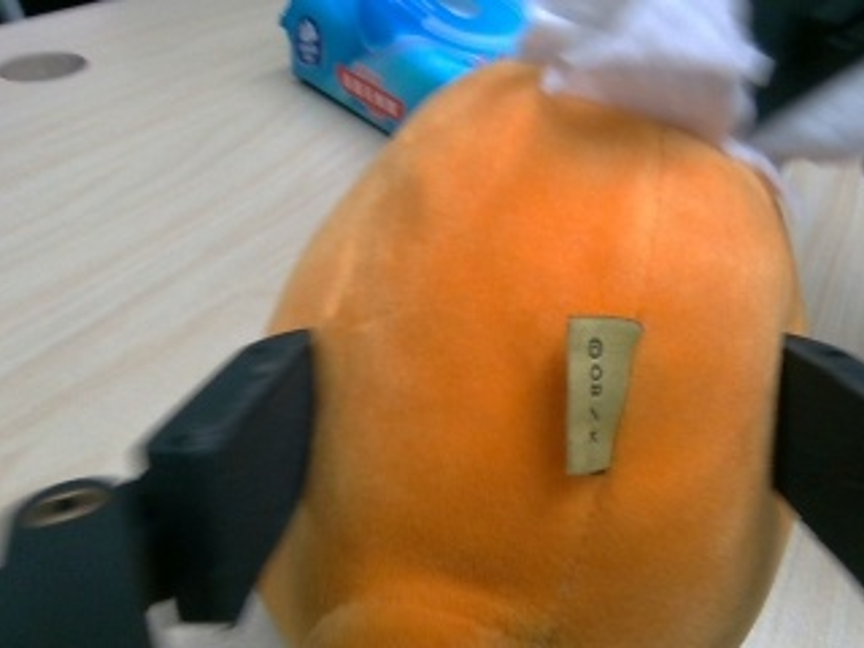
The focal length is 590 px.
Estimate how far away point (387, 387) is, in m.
0.08
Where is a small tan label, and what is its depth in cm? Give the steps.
Position in the image: (603, 395)
Endpoints: (600, 472), (605, 318)
Span in the image = sqrt((605 - 600)**2 + (472 - 318)**2) = 154 px
True span ~ 2.0 cm
Depth = focal length * true span / span in the image = 590 * 2.0 / 154 = 7.7 cm
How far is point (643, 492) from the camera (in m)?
0.08
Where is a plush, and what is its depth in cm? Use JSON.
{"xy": [506, 230], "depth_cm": 8.2}
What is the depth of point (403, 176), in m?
0.09
